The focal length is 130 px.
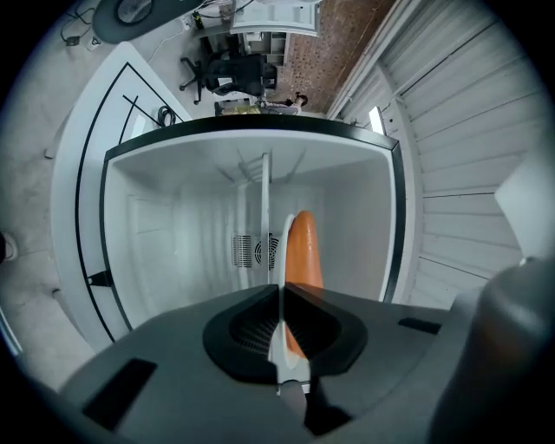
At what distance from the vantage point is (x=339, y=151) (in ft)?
0.453

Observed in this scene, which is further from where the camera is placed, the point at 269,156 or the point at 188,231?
the point at 188,231

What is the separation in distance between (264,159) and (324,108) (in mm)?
3869

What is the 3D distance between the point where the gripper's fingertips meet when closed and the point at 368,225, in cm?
14.0

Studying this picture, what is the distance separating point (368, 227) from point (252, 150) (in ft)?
0.613

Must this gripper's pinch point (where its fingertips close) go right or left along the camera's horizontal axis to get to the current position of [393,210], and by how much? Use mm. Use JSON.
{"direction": "right", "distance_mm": 129}

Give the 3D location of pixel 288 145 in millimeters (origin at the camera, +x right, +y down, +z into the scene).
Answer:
(11, -86, 136)

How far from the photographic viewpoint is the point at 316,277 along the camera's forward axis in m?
0.124

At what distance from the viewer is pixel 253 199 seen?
31.3cm

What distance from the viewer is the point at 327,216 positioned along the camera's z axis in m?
0.301

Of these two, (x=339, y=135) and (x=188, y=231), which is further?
(x=188, y=231)

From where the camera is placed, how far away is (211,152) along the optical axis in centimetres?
14.1

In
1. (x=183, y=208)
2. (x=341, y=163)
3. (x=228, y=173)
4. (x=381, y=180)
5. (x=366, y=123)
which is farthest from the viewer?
(x=366, y=123)

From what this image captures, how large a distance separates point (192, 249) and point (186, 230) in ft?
0.177

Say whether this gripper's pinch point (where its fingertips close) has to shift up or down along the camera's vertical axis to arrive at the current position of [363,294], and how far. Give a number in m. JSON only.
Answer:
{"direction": "down", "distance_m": 0.058}

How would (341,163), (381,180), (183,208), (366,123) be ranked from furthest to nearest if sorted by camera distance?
(366,123) > (183,208) > (341,163) > (381,180)

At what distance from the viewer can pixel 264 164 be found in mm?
149

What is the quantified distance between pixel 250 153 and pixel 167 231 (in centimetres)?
26.9

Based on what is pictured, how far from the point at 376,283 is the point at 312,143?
19.5 cm

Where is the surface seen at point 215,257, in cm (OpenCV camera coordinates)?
(-16.4, 9.7, 31.6)

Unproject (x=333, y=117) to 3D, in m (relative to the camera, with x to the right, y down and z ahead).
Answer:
(1.310, -2.469, 2.501)

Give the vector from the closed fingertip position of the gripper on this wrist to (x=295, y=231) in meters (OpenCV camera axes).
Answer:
(0.009, -0.042, 0.024)

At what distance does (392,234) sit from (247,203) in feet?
0.943

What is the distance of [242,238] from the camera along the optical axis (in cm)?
31.6

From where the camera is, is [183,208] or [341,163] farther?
[183,208]

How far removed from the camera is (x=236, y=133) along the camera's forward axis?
0.115 m

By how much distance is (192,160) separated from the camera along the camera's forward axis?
155 mm
